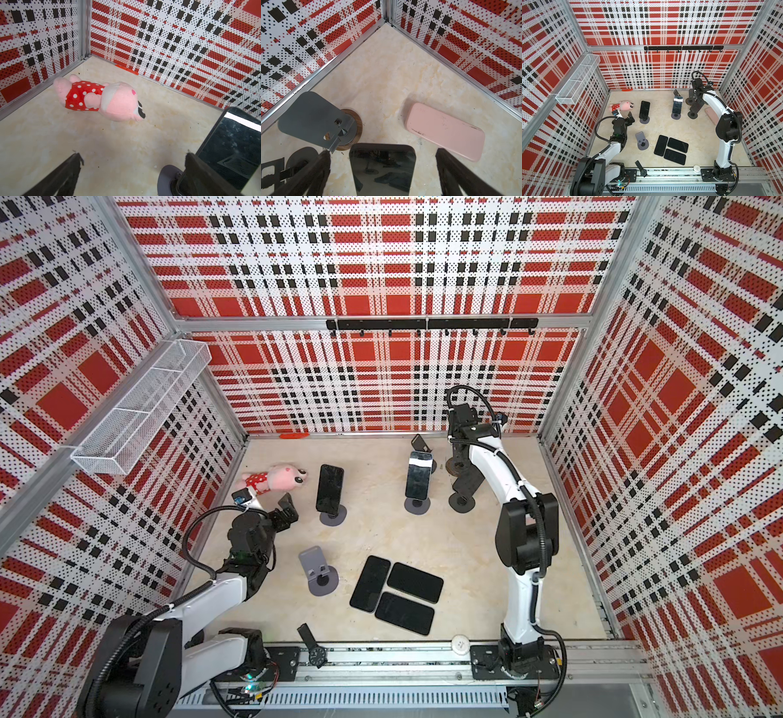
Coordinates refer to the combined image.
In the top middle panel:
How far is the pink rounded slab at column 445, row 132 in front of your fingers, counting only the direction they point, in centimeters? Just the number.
11.6
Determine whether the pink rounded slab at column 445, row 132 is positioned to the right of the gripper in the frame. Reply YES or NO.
YES
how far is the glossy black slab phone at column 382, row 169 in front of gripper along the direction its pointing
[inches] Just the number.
0.5
